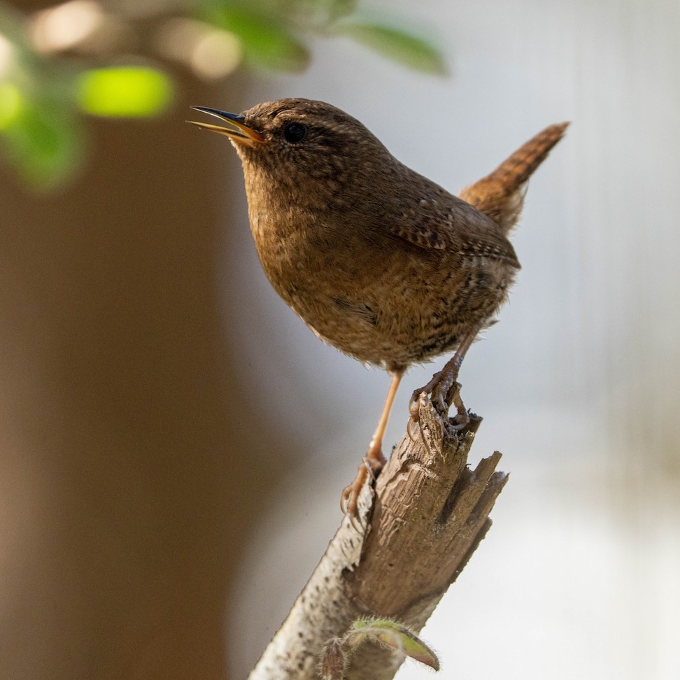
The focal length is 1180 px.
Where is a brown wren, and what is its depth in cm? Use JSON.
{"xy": [378, 242], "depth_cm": 25.9}
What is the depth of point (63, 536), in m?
0.32
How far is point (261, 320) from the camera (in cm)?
32.1
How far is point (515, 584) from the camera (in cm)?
32.4
